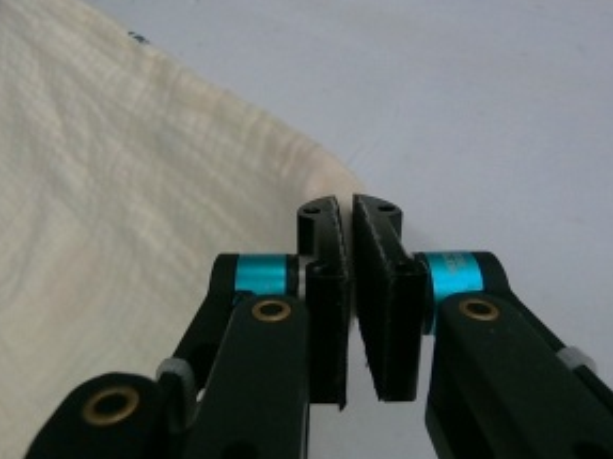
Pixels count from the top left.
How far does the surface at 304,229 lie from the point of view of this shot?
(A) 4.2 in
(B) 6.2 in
A
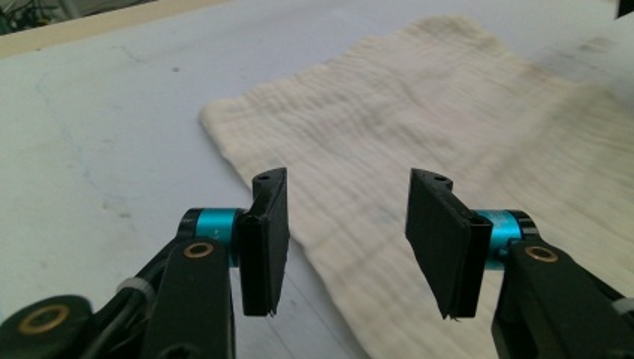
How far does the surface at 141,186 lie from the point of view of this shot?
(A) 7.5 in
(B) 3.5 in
A
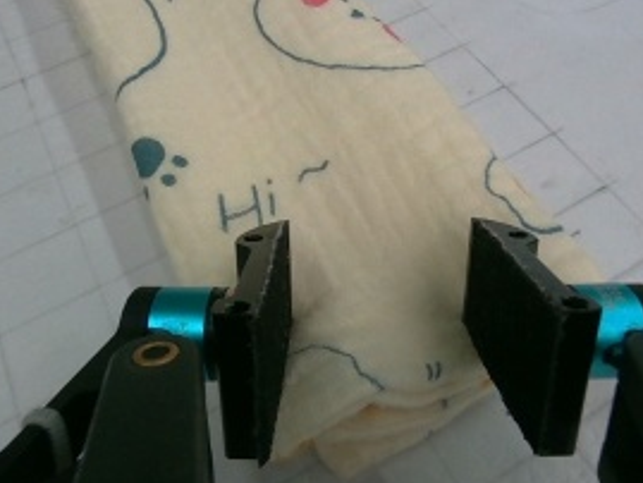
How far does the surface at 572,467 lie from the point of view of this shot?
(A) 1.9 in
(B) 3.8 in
B
